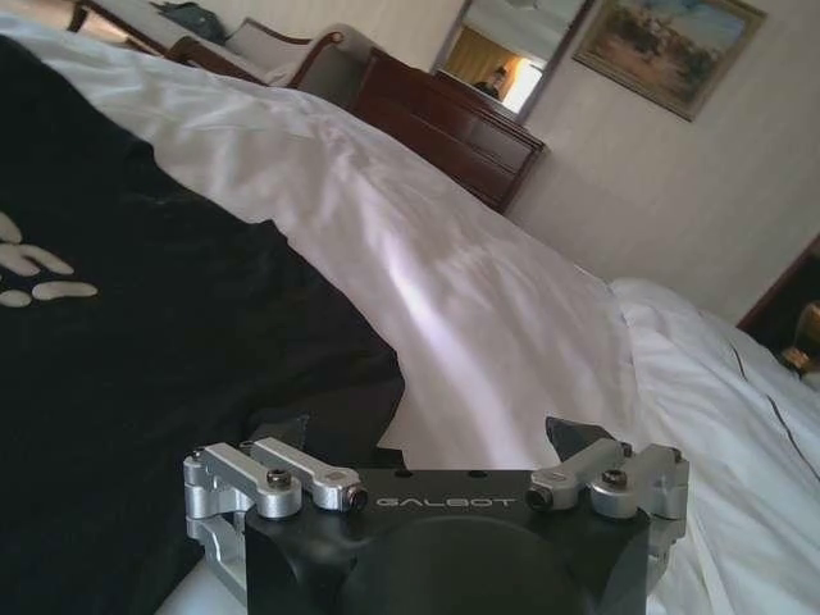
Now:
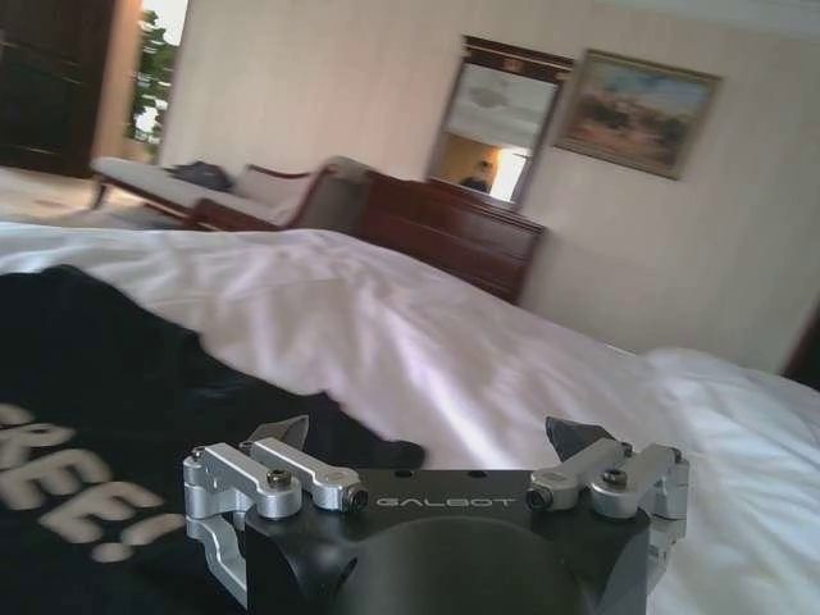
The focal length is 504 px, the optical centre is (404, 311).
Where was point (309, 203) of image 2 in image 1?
[306, 71]
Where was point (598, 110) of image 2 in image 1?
[629, 27]
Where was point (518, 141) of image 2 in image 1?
[536, 50]
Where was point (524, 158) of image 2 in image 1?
[541, 71]
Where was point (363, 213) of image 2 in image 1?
[361, 95]
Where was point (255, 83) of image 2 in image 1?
out of view
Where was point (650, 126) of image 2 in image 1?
[677, 55]
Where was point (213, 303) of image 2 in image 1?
[173, 126]
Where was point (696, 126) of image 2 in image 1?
[724, 65]
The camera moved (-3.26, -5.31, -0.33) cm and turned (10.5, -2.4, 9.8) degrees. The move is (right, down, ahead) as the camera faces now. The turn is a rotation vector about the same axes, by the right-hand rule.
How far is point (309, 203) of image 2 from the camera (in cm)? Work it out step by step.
Match in image 1: (306, 71)
Lens distortion: small
With the camera's turn undone = (306, 71) rotated by (-10.5, 2.4, -9.8) degrees = (304, 194)
Disparity in y = 194 - 203 = -9 px, too small to triangulate
Depth by eye ≈ 300.6 cm
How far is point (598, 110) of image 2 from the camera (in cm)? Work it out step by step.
Match in image 1: (629, 27)
Lens distortion: small
With the camera's turn undone = (629, 27) rotated by (-10.5, 2.4, -9.8) degrees = (593, 102)
Disparity in y = 102 - 110 = -8 px, too small to triangulate
Depth by eye ≈ 308.9 cm
